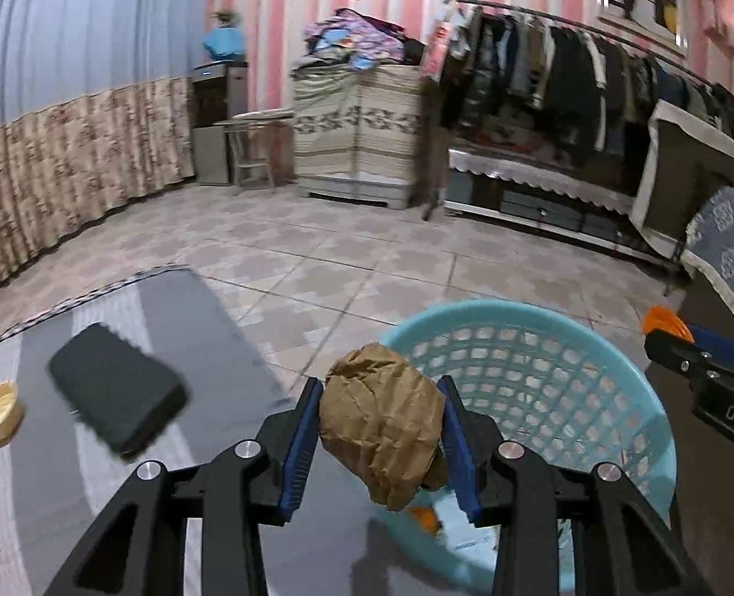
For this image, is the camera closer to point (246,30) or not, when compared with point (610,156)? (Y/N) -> N
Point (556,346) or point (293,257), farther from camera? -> Point (293,257) is the farther one.
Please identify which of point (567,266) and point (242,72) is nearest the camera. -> It's point (567,266).
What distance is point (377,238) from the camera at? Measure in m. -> Point (377,238) sits about 1.64 metres away.
